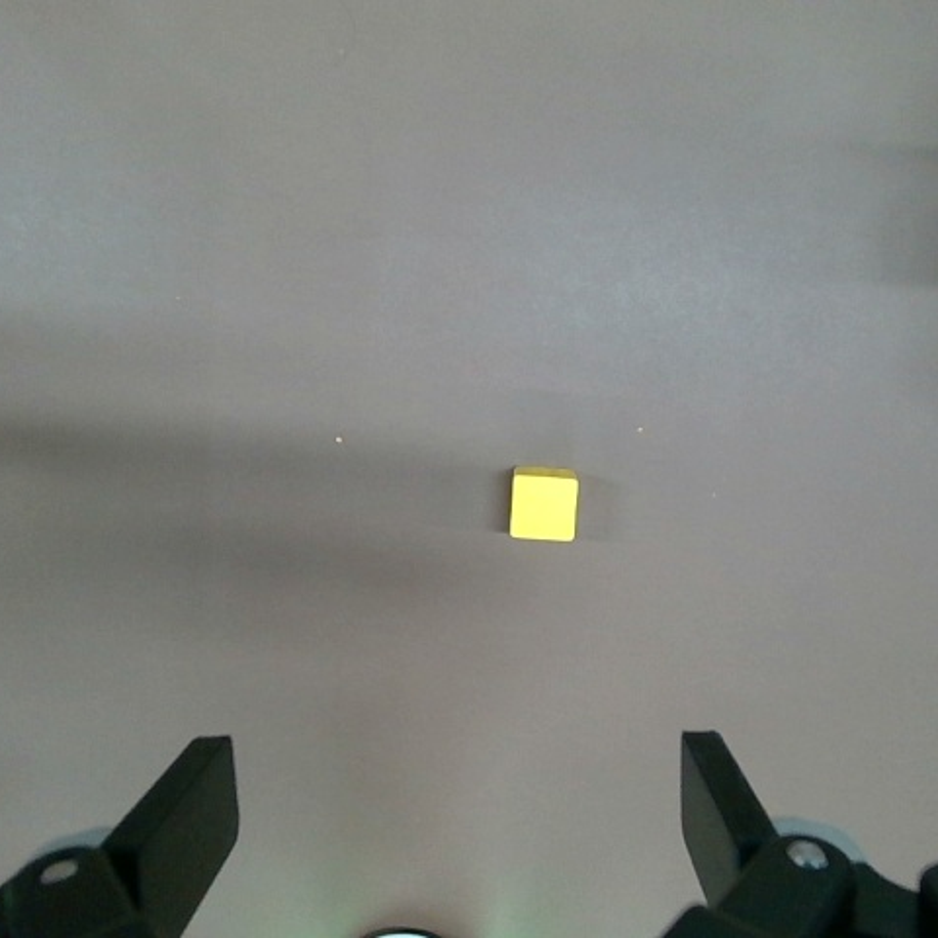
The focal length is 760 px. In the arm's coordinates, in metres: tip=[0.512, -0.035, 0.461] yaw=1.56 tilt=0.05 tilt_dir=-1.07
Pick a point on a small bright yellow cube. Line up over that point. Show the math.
Small bright yellow cube: at (546, 493)
Where the gripper would land: (515, 471)
Offset right in the image ≈ 0.023 m
Offset up in the image ≈ -0.016 m
Image right, in the arm's axes = (cos(yaw), sin(yaw)) = (cos(1.56), sin(1.56)) = (0.011, 1.000)
Image up, in the arm's axes = (-sin(yaw), cos(yaw)) = (-1.000, 0.011)
Move = offset right × image right + offset up × image up = 0.023 × (0.011, 1.000) + (-0.016) × (-1.000, 0.011) = (0.016, 0.023) m
Goal = tip + move = (0.512, -0.035) + (0.016, 0.023) = (0.528, -0.012) m
Length of the move = √(0.016² + 0.023²) = 0.028 m
Lined up before moving (within 0.02 m)? 0.028 ≥ 0.02, so no
